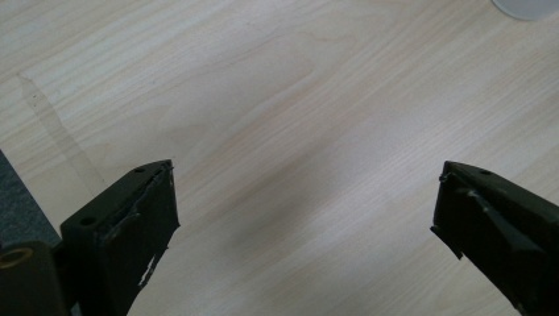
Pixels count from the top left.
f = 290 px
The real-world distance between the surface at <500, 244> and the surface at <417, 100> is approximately 12.5 centimeters.
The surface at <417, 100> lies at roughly 17.6 centimeters from the camera.
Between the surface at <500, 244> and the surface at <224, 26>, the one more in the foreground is the surface at <500, 244>.
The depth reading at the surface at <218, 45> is 16.8 centimeters.
